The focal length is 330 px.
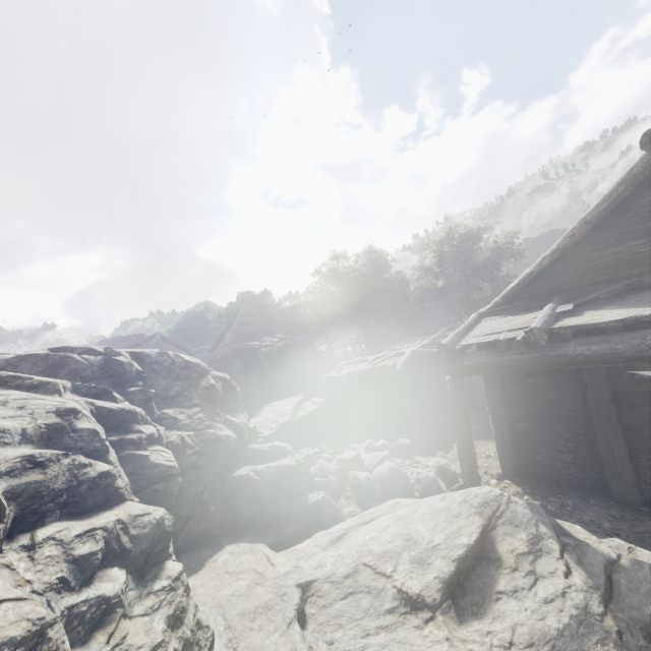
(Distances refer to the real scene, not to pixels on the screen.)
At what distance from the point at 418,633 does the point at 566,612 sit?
6.51 feet

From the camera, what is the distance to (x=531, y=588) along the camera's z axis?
4703 millimetres

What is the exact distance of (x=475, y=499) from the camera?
20.2 feet

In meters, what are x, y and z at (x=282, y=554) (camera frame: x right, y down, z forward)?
(-0.83, 4.42, 6.27)

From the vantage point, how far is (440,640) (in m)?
4.16

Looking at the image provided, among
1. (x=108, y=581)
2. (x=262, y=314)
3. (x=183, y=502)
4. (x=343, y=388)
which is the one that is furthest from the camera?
(x=262, y=314)

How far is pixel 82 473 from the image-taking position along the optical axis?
2.79 meters

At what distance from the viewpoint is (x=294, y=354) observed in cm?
3409

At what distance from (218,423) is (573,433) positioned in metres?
9.03

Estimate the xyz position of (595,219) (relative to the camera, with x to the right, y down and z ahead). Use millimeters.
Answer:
(6057, -2384, 7301)

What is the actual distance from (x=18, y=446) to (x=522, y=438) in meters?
11.0

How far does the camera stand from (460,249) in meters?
26.3

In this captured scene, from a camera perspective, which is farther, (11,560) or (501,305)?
(501,305)

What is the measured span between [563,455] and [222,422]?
355 inches

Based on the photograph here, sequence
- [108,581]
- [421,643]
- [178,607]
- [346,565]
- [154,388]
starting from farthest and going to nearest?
[154,388] > [346,565] > [421,643] > [178,607] > [108,581]

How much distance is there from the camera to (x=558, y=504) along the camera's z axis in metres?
8.02

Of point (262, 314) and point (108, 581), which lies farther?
point (262, 314)

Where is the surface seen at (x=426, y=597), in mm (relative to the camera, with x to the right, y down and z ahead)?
(1449, 3896, 4660)

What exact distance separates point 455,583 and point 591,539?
2.57 metres

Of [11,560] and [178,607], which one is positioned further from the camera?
[178,607]

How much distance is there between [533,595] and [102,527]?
5.60 m

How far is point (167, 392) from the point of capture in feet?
24.5

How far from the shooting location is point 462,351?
8.30 m
